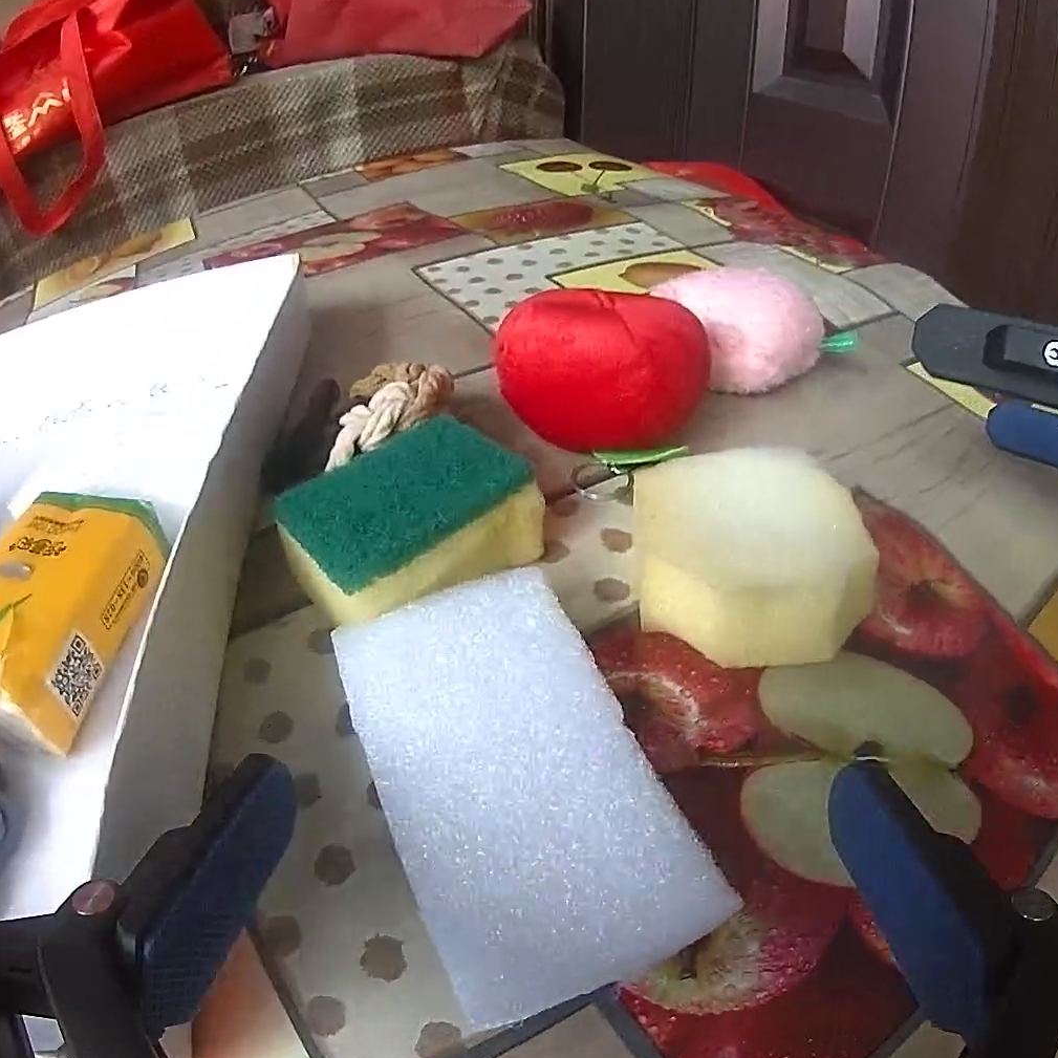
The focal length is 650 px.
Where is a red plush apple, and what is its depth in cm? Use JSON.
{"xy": [596, 370], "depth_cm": 17.5}
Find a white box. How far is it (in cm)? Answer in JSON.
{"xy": [158, 394], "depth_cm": 23.6}
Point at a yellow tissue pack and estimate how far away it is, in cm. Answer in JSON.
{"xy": [30, 635], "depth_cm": 11.3}
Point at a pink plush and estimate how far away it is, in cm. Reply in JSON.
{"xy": [764, 327], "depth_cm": 21.2}
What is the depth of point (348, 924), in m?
0.110
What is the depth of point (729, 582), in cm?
13.5
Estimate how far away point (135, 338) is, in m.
0.236
